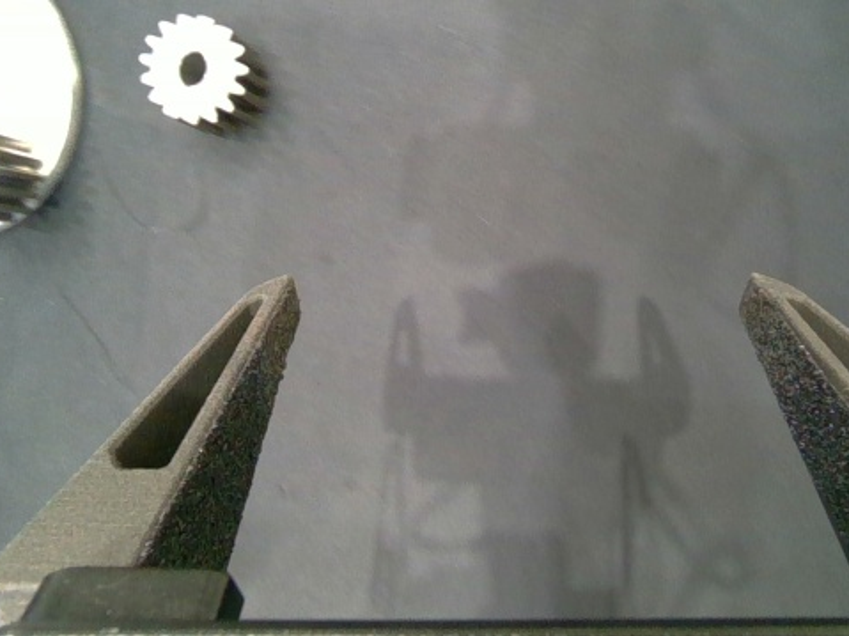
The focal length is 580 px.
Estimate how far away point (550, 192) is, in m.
0.245
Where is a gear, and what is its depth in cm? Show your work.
Pixel: (204, 77)
Opposite edges: (165, 113), (236, 41)
Size in the image = √((236 − 165)² + (113 − 41)²) = 101 px
Actual size ≈ 4.1 cm
Distance = focal length × actual size ÷ size in the image = 580 × 4.1 ÷ 101 = 23.5 cm
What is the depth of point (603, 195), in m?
0.243
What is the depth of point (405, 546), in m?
0.262
